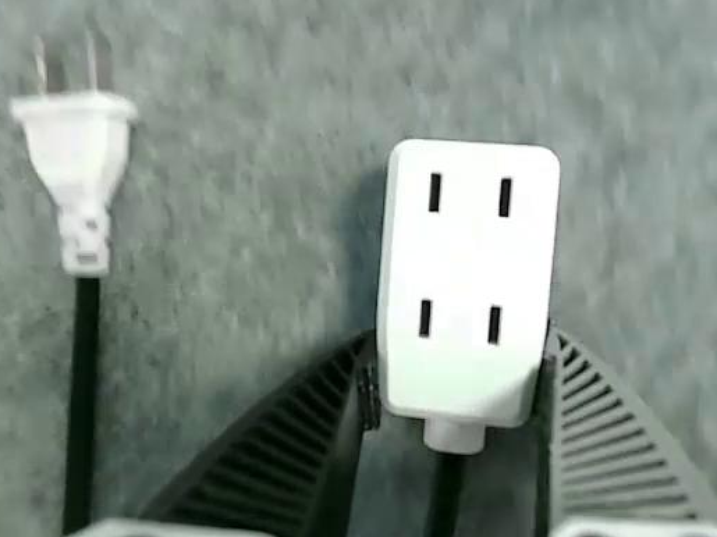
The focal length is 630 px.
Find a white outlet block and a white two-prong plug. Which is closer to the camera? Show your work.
White outlet block: at (469, 277), depth ≈ 11.1 cm
White two-prong plug: at (73, 152), depth ≈ 13.4 cm
Depths: 11.1 < 13.4
Answer: white outlet block
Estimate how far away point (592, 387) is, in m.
0.105
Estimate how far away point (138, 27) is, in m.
0.139
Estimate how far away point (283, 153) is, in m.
0.133
